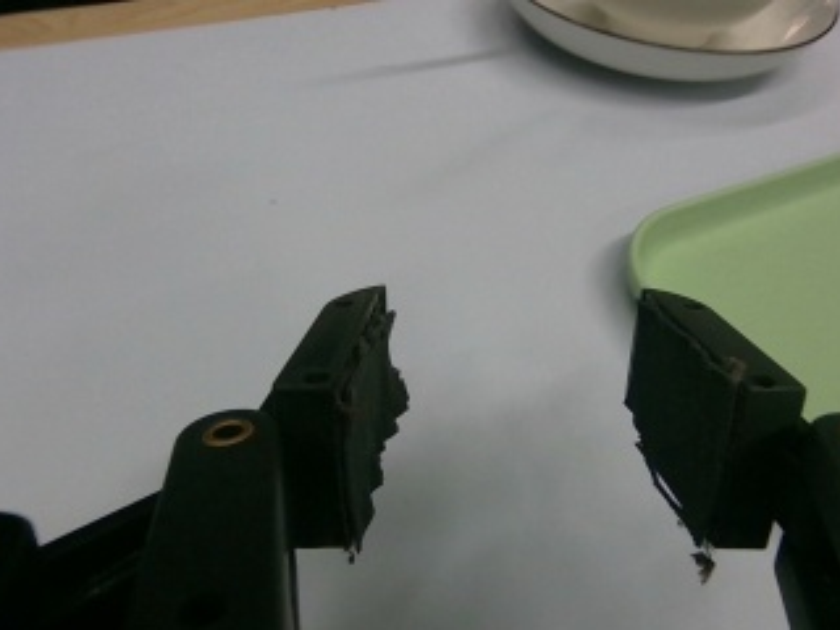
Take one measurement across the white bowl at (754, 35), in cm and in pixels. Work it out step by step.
Physical span ≈ 12.8 cm
Edge pixels: (549, 40), (815, 40)
Span in the image = 815 - 549 = 266 px
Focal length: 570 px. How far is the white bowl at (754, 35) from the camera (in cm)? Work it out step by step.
Distance = focal length * physical span / span in the image = 570 * 12.8 / 266 = 27.4 cm
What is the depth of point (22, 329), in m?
0.175
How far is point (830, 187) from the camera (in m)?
0.240
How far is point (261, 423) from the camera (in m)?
0.070
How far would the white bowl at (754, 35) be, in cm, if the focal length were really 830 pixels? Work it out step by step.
Distance = focal length * physical span / span in the image = 830 * 12.8 / 266 = 39.9 cm
